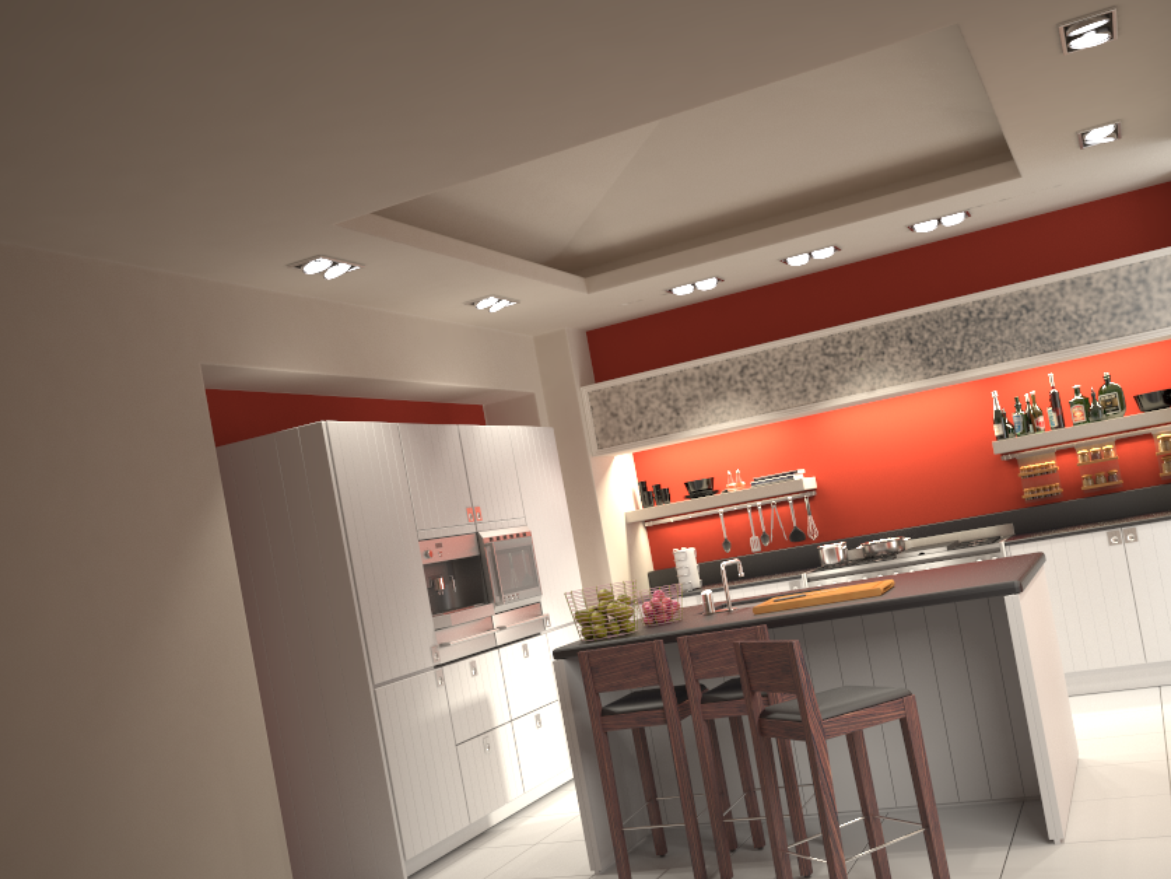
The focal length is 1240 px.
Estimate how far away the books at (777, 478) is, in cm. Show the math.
Opposite edges: (751, 484), (804, 473)
Actual size ≈ 38.8 cm
Apparent size = sqrt((804 - 751)^2 + (484 - 473)^2) = 54 px
Distance = focal length * actual size / apparent size = 1240 * 38.8 / 54 = 891.0 cm
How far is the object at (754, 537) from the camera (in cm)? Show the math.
Opposite edges: (751, 505), (751, 553)
Actual size ≈ 35.3 cm
Apparent size = 553 - 505 = 48 px
Distance = focal length * actual size / apparent size = 1240 * 35.3 / 48 = 911.9 cm
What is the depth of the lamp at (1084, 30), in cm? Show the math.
Opposite edges: (1059, 40), (1117, 22)
Actual size ≈ 22.3 cm
Apparent size = sqrt((1117 - 1059)^2 + (40 - 22)^2) = 61 px
Distance = focal length * actual size / apparent size = 1240 * 22.3 / 61 = 453.3 cm
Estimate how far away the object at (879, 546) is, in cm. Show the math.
Opposite edges: (855, 548), (906, 543)
Actual size ≈ 35.3 cm
Apparent size = sqrt((906 - 855)^2 + (548 - 543)^2) = 51 px
Distance = focal length * actual size / apparent size = 1240 * 35.3 / 51 = 858.3 cm
